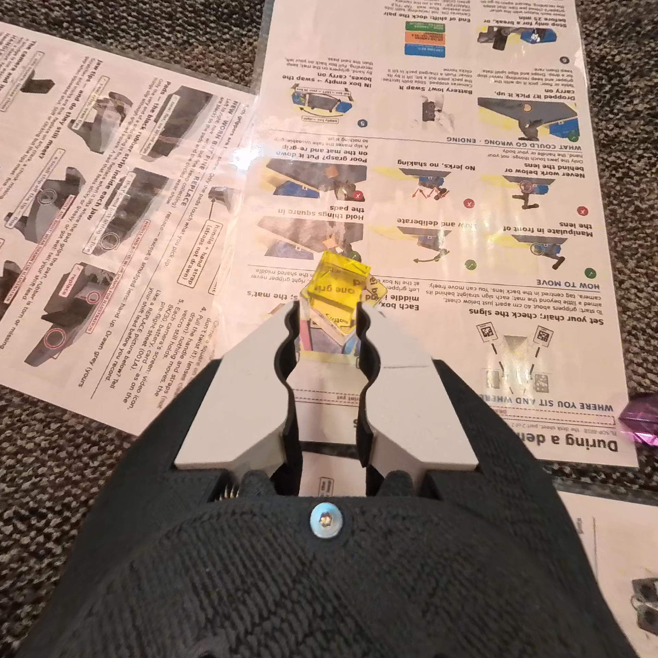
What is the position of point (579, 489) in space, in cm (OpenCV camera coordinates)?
(15.9, 10.2, 17.5)

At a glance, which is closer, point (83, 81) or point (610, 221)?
point (610, 221)

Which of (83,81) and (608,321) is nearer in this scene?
(608,321)

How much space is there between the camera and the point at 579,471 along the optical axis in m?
0.18

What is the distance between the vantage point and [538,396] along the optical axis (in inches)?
7.39

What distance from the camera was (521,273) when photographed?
20.6 cm

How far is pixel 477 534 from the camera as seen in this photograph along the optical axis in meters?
0.05

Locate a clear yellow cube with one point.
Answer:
(334,284)

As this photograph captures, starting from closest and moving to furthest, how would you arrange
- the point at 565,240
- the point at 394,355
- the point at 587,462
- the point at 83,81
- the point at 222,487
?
the point at 222,487 < the point at 394,355 < the point at 587,462 < the point at 565,240 < the point at 83,81

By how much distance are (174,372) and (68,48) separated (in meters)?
0.31

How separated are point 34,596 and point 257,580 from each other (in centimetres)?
23.4

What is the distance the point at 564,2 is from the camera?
26.1cm

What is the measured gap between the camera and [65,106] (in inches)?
9.20

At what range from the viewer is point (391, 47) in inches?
9.81

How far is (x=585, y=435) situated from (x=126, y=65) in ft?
1.52

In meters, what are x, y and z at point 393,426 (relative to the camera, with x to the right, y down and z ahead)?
(0.017, 0.025, 0.072)

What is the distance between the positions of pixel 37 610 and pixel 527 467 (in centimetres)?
27.2

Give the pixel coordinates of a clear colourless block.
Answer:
(375,291)

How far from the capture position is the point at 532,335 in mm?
196

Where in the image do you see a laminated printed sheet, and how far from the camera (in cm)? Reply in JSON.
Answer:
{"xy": [463, 249], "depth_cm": 21.0}
